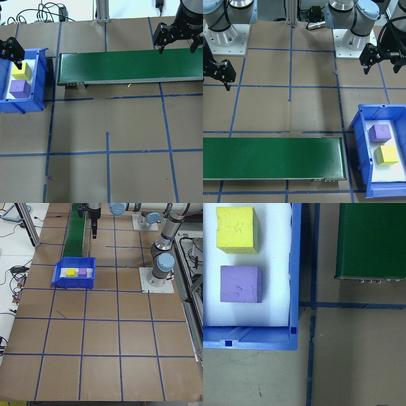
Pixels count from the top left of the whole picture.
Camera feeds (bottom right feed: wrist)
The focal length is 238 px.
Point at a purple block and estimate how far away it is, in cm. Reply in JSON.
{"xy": [240, 283], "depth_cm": 38.5}
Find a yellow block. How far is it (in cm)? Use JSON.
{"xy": [237, 229], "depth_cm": 37.4}
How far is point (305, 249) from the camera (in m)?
0.462
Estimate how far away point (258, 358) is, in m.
0.498
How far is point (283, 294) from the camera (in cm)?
44.3
